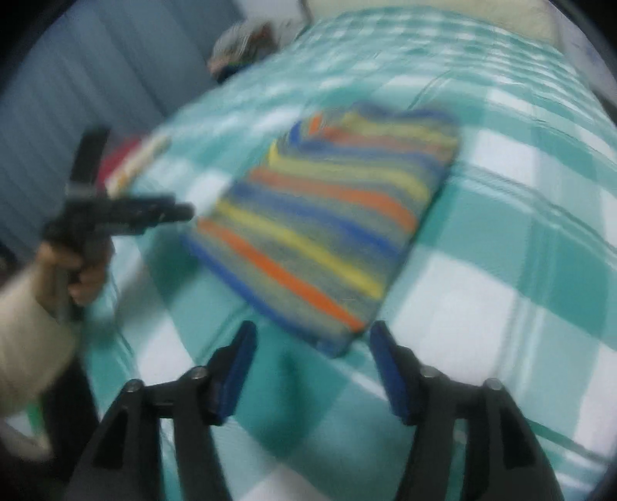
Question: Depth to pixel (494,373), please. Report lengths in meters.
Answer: 0.092 meters

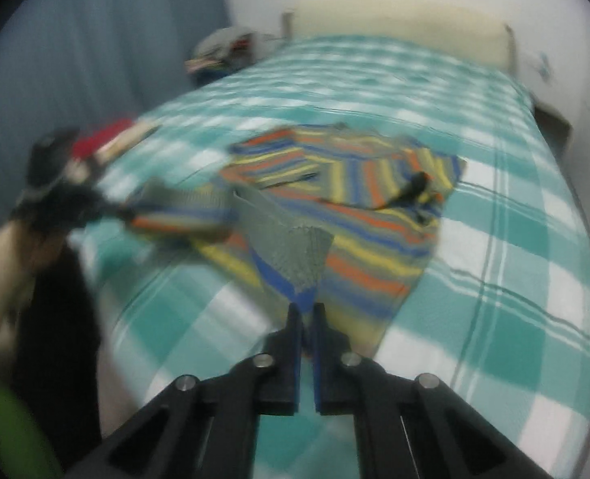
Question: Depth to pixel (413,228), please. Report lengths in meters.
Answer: 0.282 meters

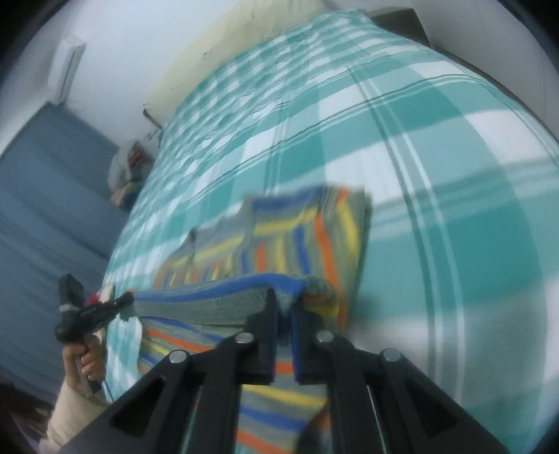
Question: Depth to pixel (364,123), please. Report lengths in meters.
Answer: 0.226 meters

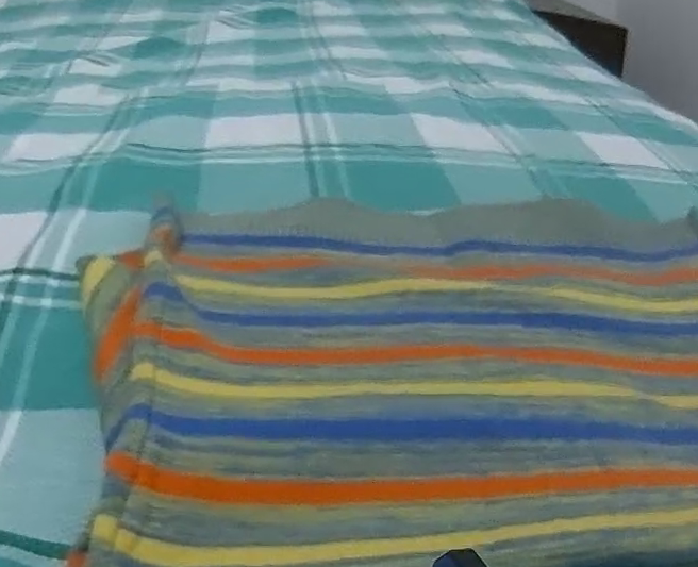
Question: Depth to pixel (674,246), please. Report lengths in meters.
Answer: 0.429 meters

